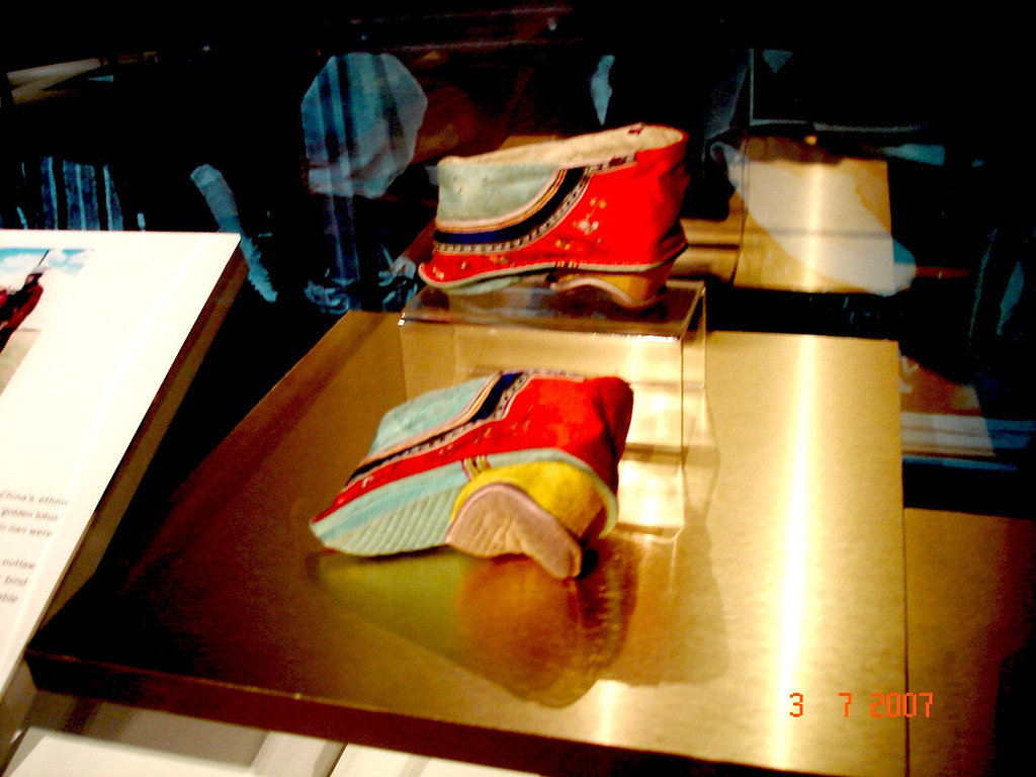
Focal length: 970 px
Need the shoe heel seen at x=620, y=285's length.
I'd guess 51 millimetres.
